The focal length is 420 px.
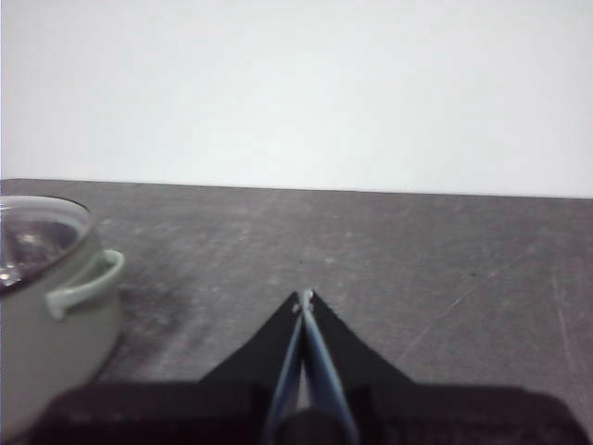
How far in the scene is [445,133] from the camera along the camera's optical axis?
732 millimetres

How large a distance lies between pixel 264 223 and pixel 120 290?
0.807 ft

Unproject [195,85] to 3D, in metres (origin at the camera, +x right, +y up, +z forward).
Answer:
(-0.206, 0.257, 0.793)

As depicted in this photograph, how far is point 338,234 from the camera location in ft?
2.122

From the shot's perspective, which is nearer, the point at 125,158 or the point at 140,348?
the point at 140,348

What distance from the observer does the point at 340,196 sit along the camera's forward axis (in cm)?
79.0

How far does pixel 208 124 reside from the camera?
0.823 meters

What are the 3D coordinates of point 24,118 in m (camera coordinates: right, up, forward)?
(-0.602, 0.223, 0.904)

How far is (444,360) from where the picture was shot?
0.397m

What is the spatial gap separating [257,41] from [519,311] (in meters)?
0.589

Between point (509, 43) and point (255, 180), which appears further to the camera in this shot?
point (255, 180)

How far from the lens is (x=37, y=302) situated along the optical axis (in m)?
0.307

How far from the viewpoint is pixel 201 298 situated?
508 mm

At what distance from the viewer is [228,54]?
0.753 m

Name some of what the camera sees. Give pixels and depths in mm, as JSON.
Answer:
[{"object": "pot", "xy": [47, 306], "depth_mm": 313}]

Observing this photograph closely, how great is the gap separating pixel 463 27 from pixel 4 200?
2.175ft

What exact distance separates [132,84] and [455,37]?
59.6cm

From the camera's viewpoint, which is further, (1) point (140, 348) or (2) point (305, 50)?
(2) point (305, 50)
